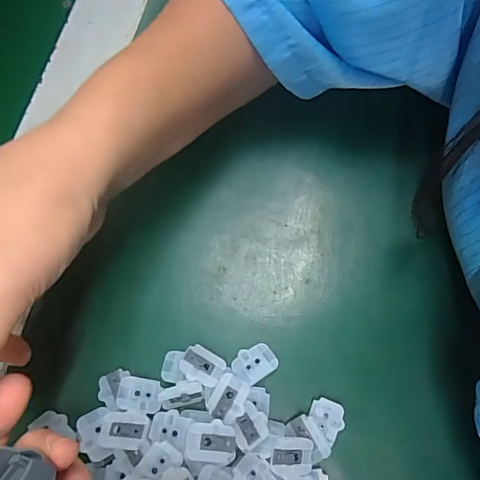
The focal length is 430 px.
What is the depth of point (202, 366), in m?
0.211
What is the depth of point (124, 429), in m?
0.197
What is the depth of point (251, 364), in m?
0.219
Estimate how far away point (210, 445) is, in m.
0.191
